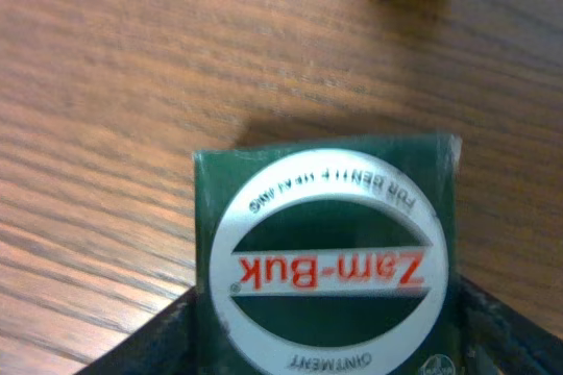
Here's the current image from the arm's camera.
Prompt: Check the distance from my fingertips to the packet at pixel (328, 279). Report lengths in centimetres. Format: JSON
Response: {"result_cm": 2.5}

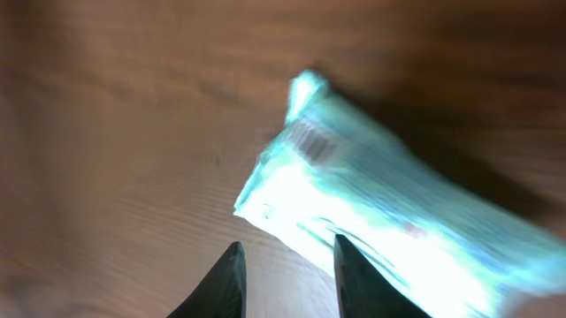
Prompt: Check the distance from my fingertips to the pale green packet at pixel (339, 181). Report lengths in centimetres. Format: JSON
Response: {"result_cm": 4.7}

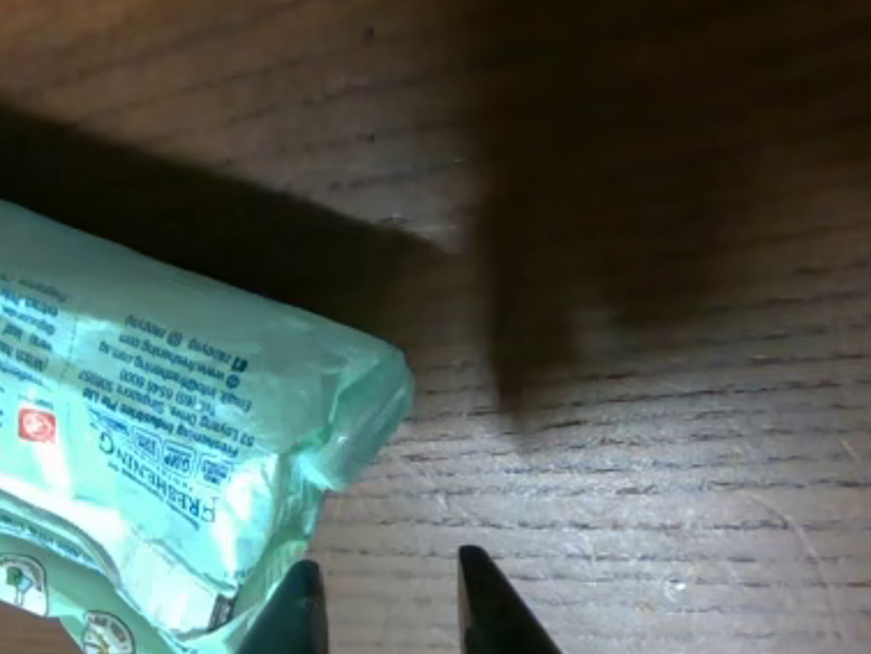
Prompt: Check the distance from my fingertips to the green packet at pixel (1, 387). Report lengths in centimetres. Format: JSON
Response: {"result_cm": 5.7}

